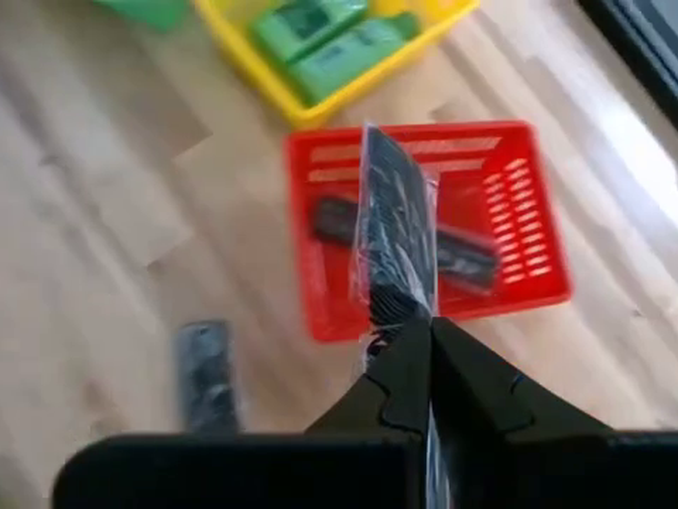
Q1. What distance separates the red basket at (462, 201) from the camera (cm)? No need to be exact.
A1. Roughly 31 centimetres.

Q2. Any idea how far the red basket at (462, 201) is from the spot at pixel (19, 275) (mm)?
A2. Roughly 270 millimetres.

